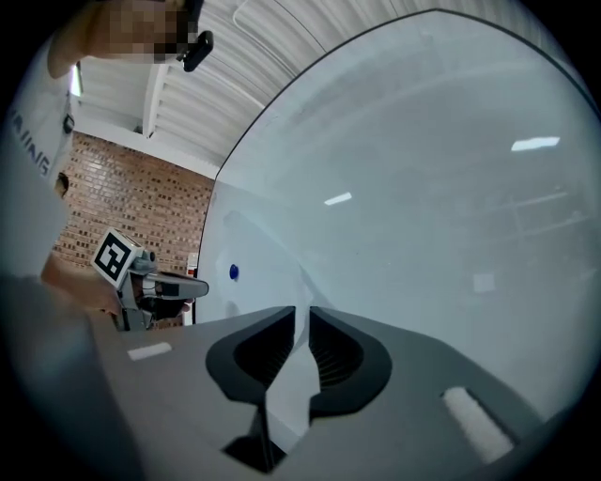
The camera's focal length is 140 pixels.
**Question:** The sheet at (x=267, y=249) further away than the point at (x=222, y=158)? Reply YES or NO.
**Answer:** NO

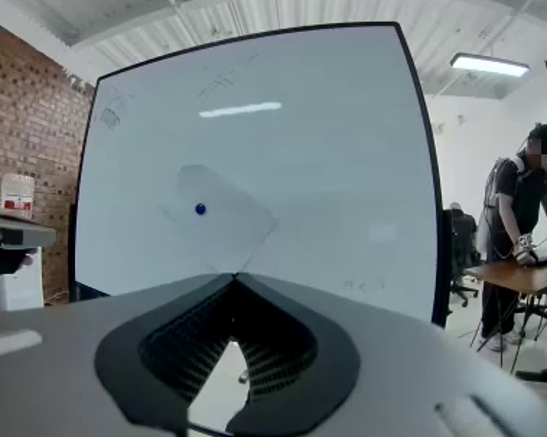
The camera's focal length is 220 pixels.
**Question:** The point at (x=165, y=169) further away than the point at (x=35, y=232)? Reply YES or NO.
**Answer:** YES

